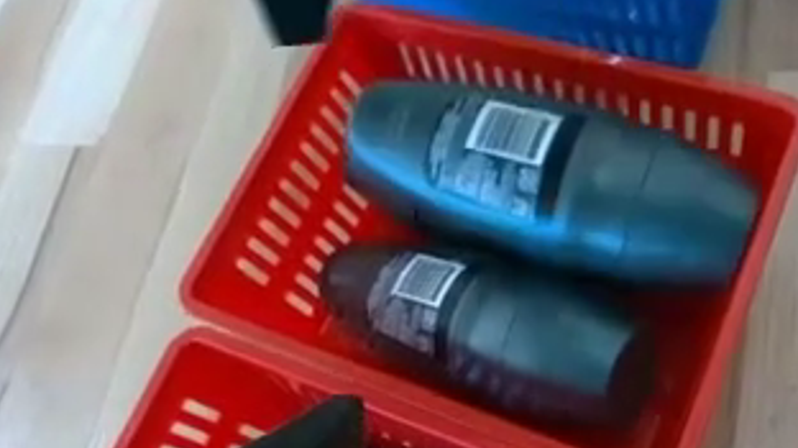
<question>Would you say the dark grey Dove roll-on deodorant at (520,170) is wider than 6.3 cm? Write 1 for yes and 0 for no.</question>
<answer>0</answer>
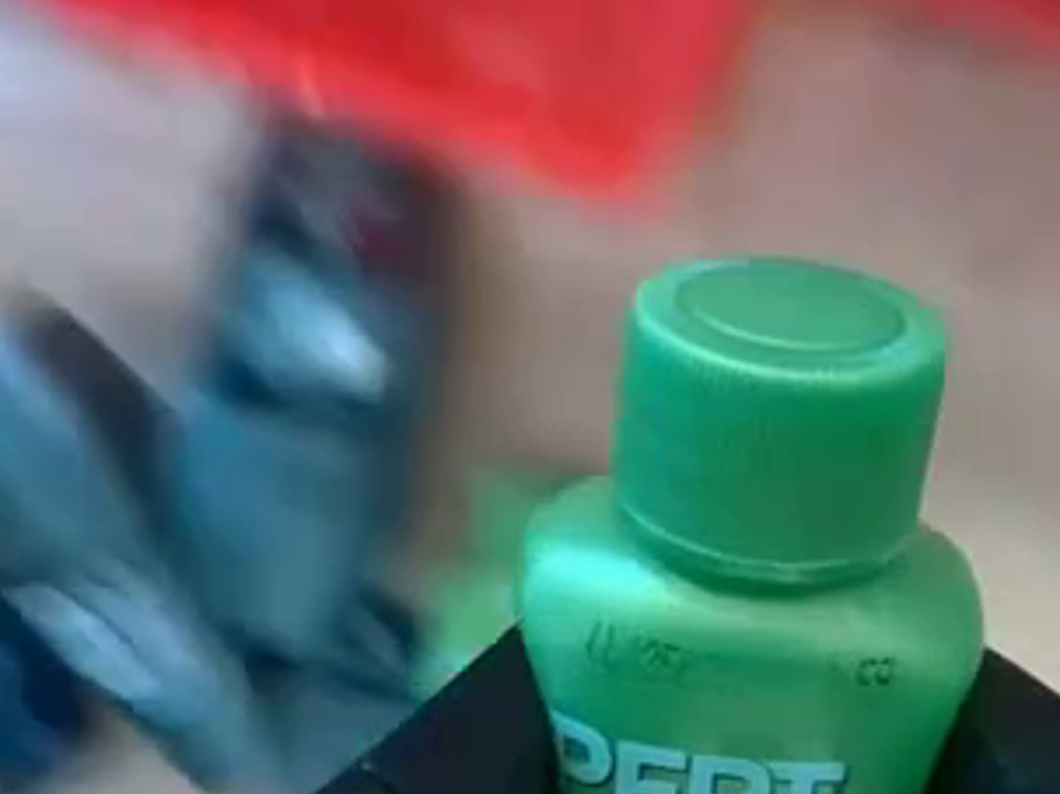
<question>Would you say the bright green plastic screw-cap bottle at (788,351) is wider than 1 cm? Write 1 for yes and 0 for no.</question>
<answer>1</answer>
